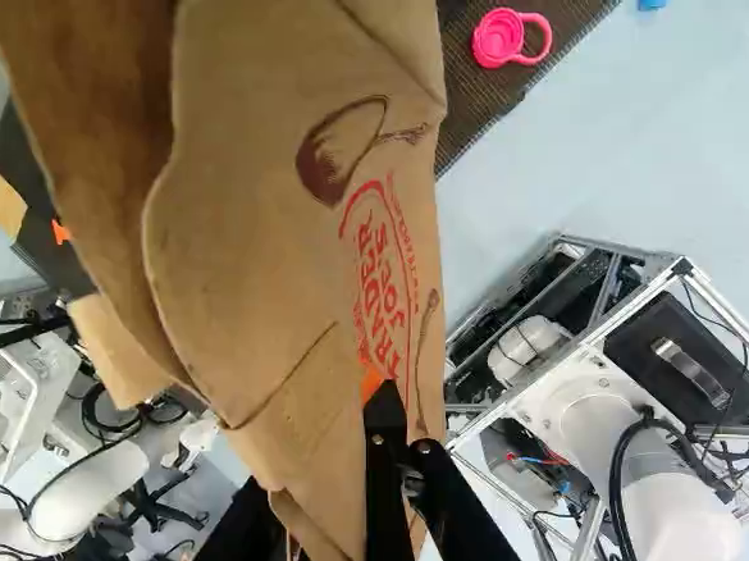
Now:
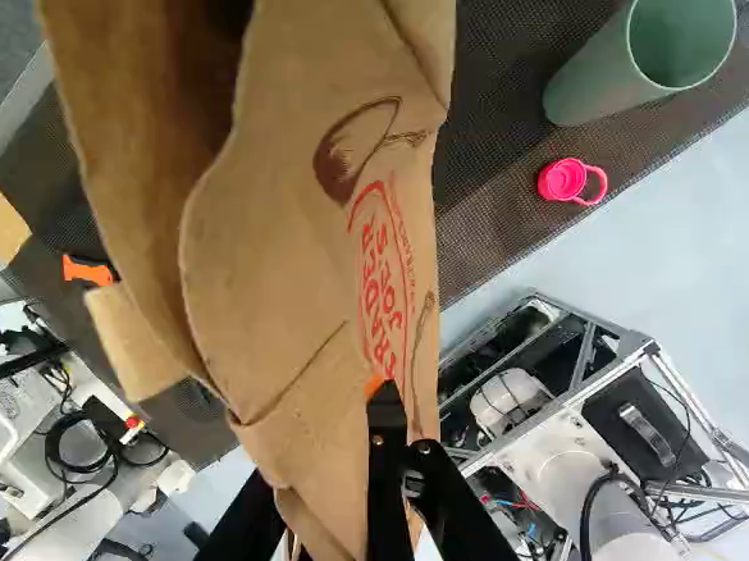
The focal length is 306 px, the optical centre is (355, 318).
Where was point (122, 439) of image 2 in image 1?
[145, 402]
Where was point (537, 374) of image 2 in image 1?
[559, 320]
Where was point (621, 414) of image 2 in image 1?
[657, 351]
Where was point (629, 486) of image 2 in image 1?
[671, 433]
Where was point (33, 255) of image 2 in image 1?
[36, 227]
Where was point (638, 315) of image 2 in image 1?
[697, 251]
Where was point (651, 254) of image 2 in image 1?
[707, 174]
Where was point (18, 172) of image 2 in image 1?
[14, 152]
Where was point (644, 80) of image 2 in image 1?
out of view
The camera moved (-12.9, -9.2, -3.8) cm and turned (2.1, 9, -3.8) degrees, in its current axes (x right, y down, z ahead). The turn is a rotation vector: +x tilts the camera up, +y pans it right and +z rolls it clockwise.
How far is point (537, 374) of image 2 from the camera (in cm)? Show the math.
In image 1: (559, 320)
Lens distortion: small
Without the rotation = (559, 320) rotated by (-2.1, -9, 3.8) degrees = (495, 341)
Parallax in x = 495 - 537 = -42 px
Pixels from centre = 495 - 355 = 140 px
Depth = (focal length × move right - pixels from centre × move ahead) / parallax = (306 × (-12.9) - 140 × (-3.8)) / (-42) = (-3947.4 - (-532)) / (-42) = -3415.4 / (-42) = 81.3 cm
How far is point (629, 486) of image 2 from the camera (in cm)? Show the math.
In image 1: (671, 433)
Lens distortion: too large to triangulate
Estimated depth ≈ 62.5 cm
